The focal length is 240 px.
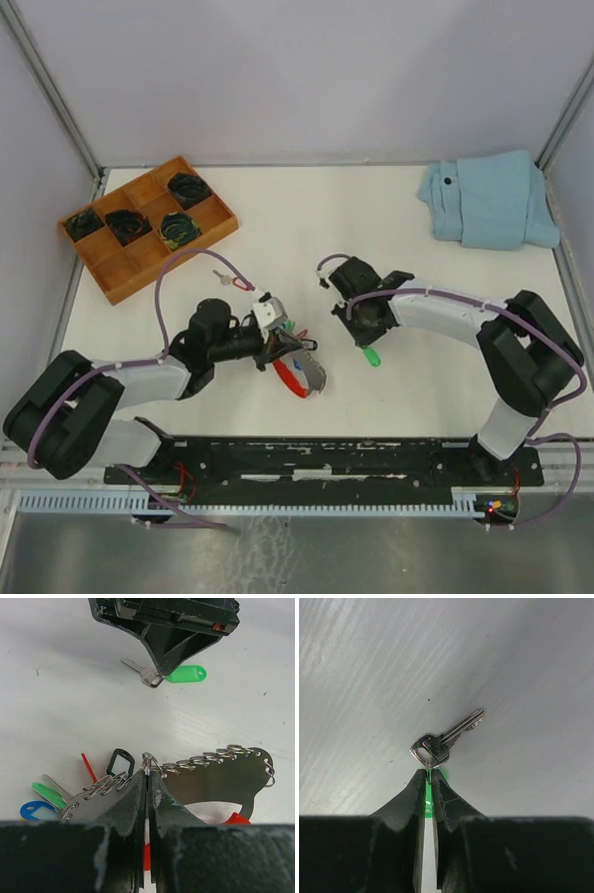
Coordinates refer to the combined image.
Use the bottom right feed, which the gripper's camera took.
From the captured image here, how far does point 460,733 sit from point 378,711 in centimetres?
5.2

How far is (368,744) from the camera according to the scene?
0.493ft

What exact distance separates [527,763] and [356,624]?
135mm

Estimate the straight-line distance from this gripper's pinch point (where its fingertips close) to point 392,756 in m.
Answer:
0.028

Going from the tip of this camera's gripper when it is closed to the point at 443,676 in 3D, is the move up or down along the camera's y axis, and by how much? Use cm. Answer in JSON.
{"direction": "up", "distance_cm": 5.5}

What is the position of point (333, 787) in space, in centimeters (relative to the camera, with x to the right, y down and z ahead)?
(-8.1, 3.0, 16.7)

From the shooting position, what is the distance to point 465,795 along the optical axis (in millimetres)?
181

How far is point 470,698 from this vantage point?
141mm

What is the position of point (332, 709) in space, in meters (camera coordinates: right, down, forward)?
(-0.066, -0.021, 0.136)

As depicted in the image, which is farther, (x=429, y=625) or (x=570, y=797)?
(x=570, y=797)

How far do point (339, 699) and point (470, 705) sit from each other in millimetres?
76

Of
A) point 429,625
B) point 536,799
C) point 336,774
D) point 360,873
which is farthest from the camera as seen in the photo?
point 536,799

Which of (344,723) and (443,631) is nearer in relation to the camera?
(443,631)

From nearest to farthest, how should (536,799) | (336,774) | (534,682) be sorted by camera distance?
(534,682) < (336,774) < (536,799)

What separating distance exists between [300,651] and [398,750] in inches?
3.04

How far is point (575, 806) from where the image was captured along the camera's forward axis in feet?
0.650

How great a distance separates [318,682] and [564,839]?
13.6 centimetres

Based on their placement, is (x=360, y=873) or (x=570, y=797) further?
(x=570, y=797)

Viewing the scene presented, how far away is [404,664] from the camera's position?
0.127 metres

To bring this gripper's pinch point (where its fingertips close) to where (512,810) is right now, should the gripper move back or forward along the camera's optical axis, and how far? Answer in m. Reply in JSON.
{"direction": "forward", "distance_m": 0.045}

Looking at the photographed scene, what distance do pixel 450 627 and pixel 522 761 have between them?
0.326ft

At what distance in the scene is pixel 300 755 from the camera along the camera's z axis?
15.0 cm

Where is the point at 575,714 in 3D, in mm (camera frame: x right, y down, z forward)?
(79, -20, 152)

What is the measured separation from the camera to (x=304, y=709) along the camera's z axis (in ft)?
0.440

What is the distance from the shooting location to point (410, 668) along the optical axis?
0.128m

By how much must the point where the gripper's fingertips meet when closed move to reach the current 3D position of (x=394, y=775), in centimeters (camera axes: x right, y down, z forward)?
(-2.5, 0.3, 1.6)

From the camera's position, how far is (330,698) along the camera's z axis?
132 millimetres
